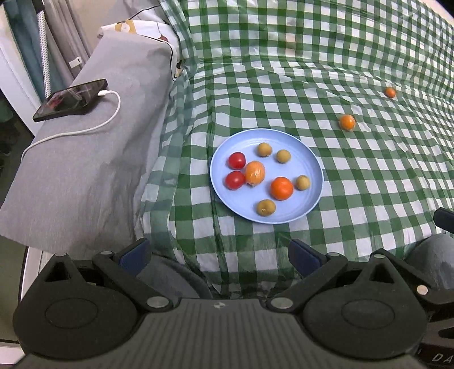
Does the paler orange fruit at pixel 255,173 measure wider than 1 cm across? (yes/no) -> yes
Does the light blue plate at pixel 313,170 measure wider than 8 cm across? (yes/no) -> yes
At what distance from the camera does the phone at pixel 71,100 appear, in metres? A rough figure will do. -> approximately 0.26 m
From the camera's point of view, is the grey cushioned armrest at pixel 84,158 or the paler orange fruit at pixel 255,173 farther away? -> the paler orange fruit
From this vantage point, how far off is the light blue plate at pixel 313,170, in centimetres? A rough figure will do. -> approximately 35 cm
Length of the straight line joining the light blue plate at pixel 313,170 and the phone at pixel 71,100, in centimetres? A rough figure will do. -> approximately 44 cm
